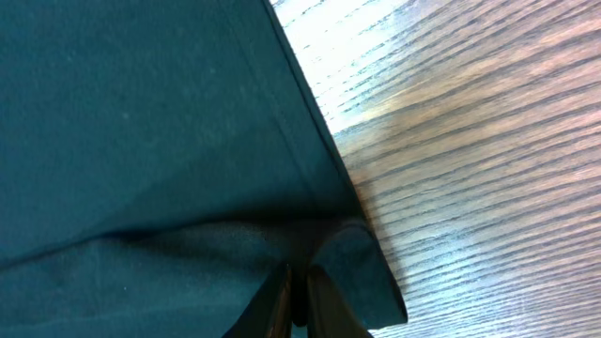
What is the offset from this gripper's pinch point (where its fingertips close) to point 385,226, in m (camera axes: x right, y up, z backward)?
(0.045, 0.004, -0.062)

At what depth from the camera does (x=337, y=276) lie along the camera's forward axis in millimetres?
166

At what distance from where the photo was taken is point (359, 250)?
16.0cm

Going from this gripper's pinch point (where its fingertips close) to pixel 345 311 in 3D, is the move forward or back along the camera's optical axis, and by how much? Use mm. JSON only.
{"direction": "back", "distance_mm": 32}

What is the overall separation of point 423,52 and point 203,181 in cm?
13.0

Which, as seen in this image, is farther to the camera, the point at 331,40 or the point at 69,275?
the point at 69,275

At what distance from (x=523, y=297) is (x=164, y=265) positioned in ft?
0.65

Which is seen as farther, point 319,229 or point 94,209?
point 94,209

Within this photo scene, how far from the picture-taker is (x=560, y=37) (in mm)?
121

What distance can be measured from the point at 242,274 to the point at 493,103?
155 millimetres

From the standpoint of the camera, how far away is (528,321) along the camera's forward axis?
15.3cm

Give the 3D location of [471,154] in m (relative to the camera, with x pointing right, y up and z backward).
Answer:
(0.080, 0.006, -0.139)

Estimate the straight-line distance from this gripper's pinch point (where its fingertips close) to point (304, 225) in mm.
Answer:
73

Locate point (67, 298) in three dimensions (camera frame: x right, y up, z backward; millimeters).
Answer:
(-164, -93, -214)

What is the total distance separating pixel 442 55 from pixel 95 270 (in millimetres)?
243

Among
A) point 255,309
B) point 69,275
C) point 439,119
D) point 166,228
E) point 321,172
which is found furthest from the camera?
point 69,275

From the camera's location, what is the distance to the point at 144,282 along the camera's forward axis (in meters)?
0.19

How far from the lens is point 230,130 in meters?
0.16

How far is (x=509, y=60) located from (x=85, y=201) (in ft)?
0.81

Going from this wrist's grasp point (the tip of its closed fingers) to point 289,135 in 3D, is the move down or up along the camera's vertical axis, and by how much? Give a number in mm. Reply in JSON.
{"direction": "up", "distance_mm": 51}

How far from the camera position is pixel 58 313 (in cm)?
21.9

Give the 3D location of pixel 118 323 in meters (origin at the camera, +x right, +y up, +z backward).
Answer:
(-0.126, -0.110, -0.213)

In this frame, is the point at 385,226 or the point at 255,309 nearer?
the point at 255,309

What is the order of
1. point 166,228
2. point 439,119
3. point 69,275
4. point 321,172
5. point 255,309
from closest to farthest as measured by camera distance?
point 255,309 < point 439,119 < point 321,172 < point 166,228 < point 69,275

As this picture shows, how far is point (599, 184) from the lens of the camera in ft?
0.43

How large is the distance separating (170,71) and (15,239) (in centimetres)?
18.0

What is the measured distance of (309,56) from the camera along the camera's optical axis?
14.4 cm
